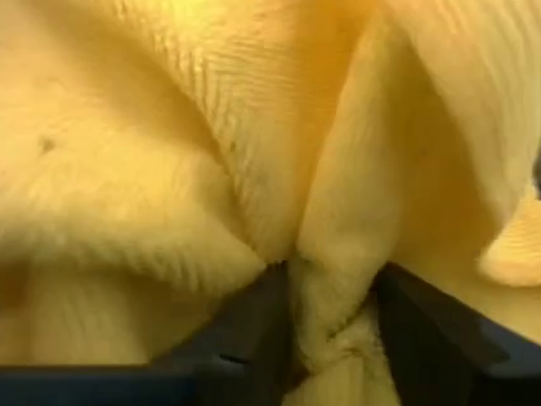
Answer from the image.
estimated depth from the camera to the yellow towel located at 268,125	9.8 centimeters
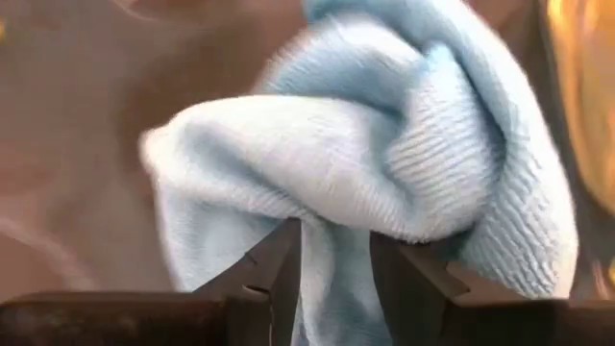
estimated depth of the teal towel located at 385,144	8.6 centimeters
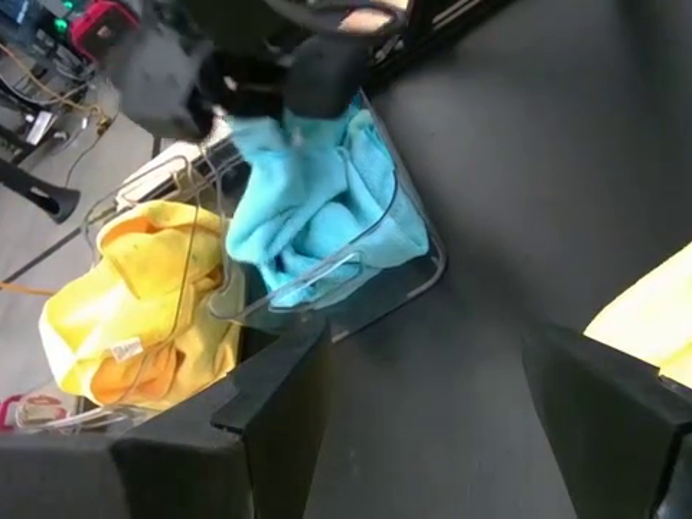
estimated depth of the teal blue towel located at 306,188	35.0 centimeters
